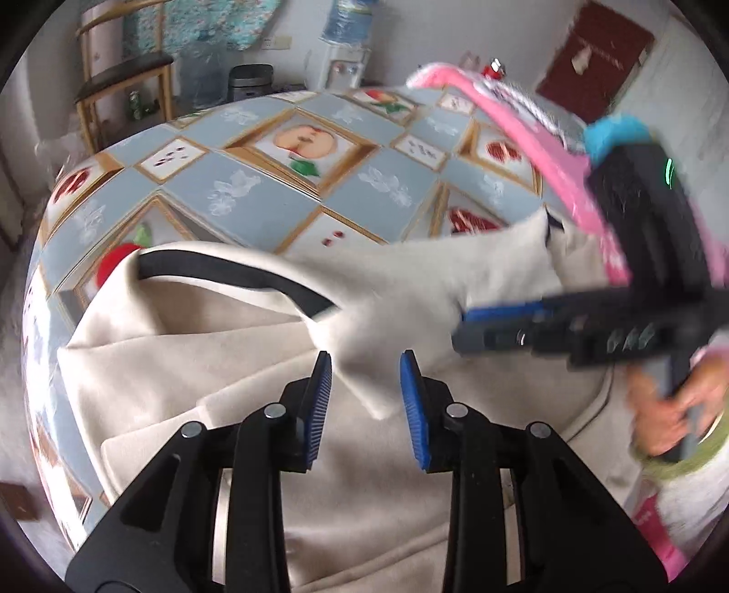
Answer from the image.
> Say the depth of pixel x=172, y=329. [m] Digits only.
0.129
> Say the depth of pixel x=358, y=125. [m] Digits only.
0.312
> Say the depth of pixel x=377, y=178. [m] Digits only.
0.261
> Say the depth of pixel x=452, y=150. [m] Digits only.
0.342
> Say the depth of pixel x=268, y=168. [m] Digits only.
0.232
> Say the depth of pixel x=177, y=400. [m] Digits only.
0.109
